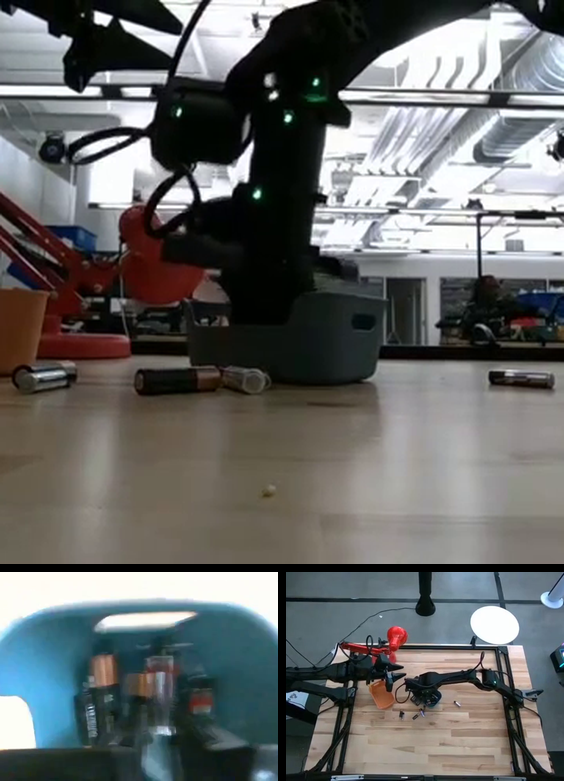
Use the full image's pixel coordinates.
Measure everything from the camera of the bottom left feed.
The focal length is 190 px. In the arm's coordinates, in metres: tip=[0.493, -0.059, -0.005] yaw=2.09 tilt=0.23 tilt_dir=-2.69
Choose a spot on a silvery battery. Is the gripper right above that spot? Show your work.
Silvery battery: pixel (159, 716)
Spot straight below the gripper: (158, 707)
Gap right in the picture ≈ 0.000 m
Gap up in the picture ≈ -0.006 m
Picture right, in the arm's axes = (cos(yaw), sin(yaw)) = (cos(2.09), sin(2.09)) = (-0.496, 0.868)
Picture up, in the arm's axes = (-sin(yaw), cos(yaw)) = (-0.868, -0.496)
Move = gap right * picture right + gap up * picture up = 0.000 * (-0.496, 0.868) + (-0.006) * (-0.868, -0.496) = (0.005, 0.003) m
New position = tip + move = (0.493, -0.059) + (0.005, 0.003) = (0.498, -0.056) m
Distance to move = sqrt(0.005^2 + 0.003^2) = 0.006 m
Lined up (within 0.02 m)? 0.006 < 0.02, so yes
